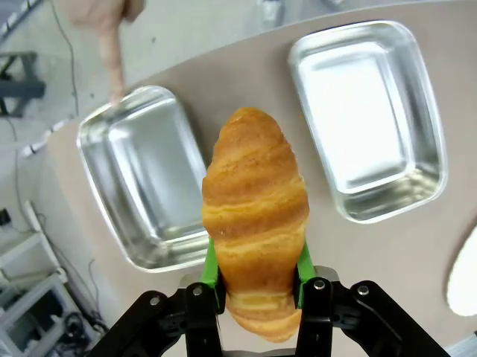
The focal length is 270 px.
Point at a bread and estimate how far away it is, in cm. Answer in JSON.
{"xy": [256, 210], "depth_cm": 11.6}
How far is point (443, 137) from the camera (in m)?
0.263
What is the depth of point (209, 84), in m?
0.281
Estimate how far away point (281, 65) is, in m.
0.267
